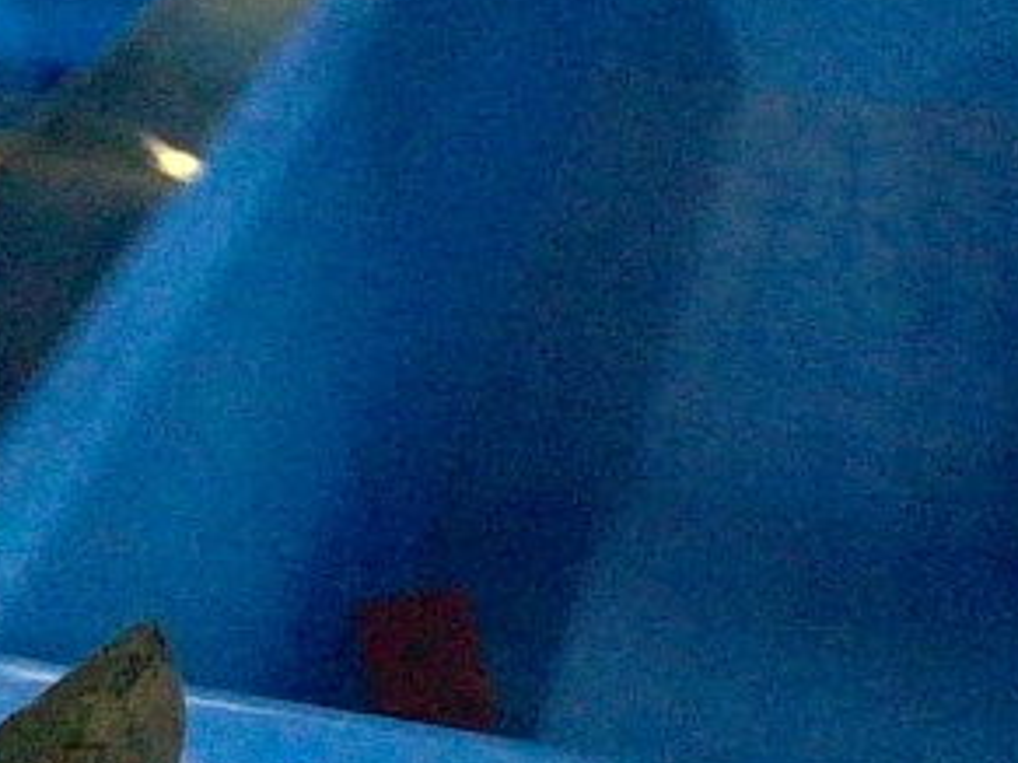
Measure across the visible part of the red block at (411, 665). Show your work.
Physical size: about 3.1 cm
Edge pixels: (366, 671), (480, 656)
Size in pixels = sqrt((480 - 366)^2 + (671 - 656)^2) = 115 px
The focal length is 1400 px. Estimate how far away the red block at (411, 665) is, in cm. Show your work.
Distance from the camera = focal length * physical size / size in pixels = 1400 * 3.1 / 115 = 37.7 cm
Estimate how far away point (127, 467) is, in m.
0.242
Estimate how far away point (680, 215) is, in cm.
56.8
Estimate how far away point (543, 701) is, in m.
0.400
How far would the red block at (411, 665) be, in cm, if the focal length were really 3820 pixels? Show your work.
Distance from the camera = focal length * physical size / size in pixels = 3820 * 3.1 / 115 = 103.0 cm
